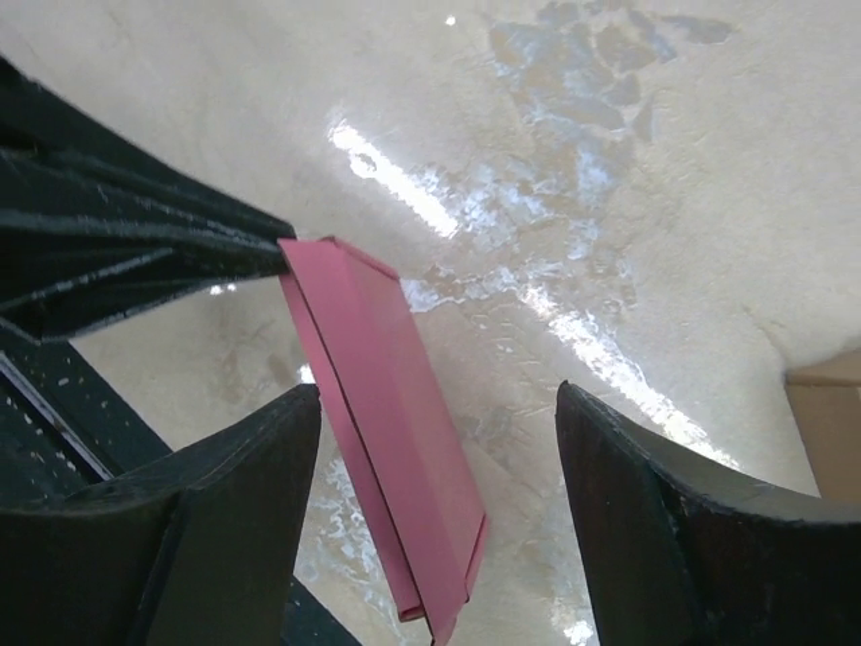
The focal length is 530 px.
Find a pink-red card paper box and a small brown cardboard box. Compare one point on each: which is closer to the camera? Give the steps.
Pink-red card paper box: at (417, 491), depth ≈ 17.3 cm
Small brown cardboard box: at (824, 390), depth ≈ 20.6 cm
Depths: 17.3 < 20.6
Answer: pink-red card paper box
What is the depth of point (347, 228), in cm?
26.4
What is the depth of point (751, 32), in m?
0.252
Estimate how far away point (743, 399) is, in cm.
23.9
